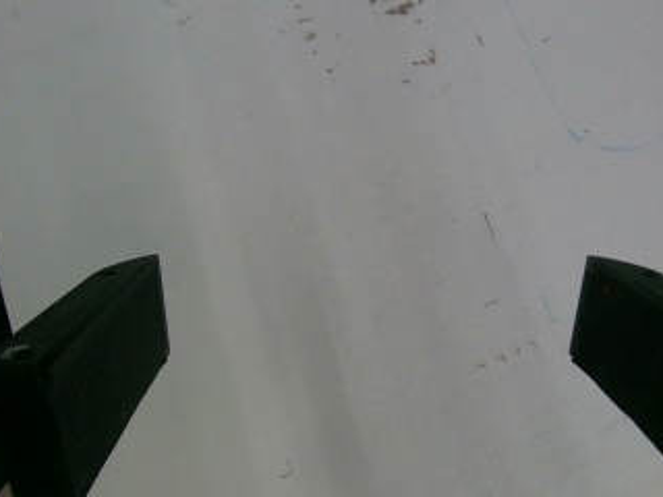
Q: the camera and the white sheet at (355, 156) more than 35 cm apart? (Y/N)
A: N.
Q: Depth reading at point (444, 290)? A rough figure will do.
A: Approx. 23 cm.
Q: dist point (444, 290) to point (637, 114)? A rough figure will do.
A: Approx. 15 cm.
Q: Measure how far point (154, 212) and the white sheet at (355, 156) are from each other. A rough figure will do.
A: Approx. 11 cm.
Q: Of point (637, 114) and point (450, 411), which lies nearer to the camera?
A: Point (450, 411).
Q: Estimate, in the real 3D scene, the distance from point (249, 396) to point (338, 433). A rough figure will do.
A: Approx. 5 cm.
Q: Distance of point (272, 38) from the lens? A rough figure will do.
A: Approx. 24 cm.
